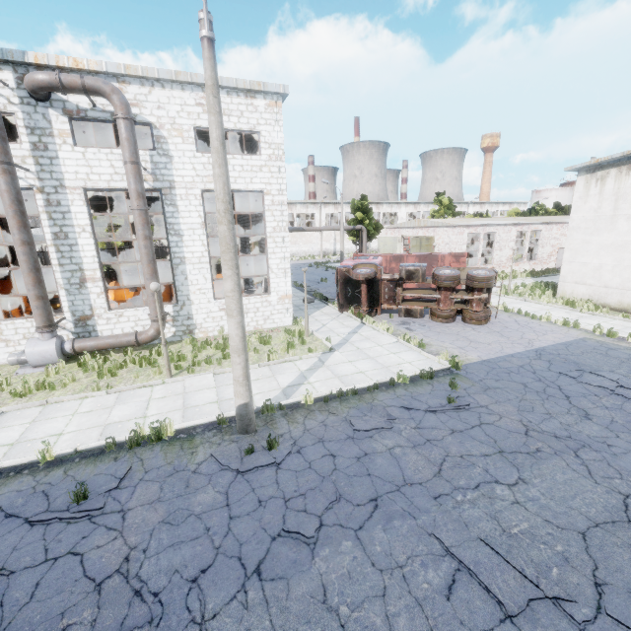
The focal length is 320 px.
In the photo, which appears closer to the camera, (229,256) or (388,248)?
(229,256)

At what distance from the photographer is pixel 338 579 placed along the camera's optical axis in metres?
4.68

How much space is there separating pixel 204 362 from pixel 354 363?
5905 millimetres

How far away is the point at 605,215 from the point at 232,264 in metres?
21.7

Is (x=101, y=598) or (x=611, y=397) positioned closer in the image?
(x=101, y=598)

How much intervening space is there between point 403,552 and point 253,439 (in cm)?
414

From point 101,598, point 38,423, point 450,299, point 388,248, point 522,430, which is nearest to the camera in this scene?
point 101,598

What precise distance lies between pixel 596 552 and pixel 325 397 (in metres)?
6.20

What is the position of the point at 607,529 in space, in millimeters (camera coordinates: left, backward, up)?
(-4901, -5289, -3595)

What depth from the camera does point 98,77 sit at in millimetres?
12086

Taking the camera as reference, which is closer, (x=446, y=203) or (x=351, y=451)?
(x=351, y=451)

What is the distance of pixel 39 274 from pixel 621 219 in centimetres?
2787

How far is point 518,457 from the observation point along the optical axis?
6980 mm

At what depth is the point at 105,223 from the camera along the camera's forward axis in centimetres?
4697

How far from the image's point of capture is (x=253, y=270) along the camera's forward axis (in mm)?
28016

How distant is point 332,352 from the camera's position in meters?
13.0

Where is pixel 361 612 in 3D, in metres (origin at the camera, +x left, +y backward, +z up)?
(-0.62, -4.26, -4.01)

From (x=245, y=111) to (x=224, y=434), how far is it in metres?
13.6

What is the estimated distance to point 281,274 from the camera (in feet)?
54.0

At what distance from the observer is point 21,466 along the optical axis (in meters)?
7.20

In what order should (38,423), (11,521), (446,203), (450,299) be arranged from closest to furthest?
(11,521) < (38,423) < (450,299) < (446,203)

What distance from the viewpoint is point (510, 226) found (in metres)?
30.8

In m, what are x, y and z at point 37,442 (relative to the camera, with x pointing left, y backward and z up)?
(7.08, -8.05, -3.23)
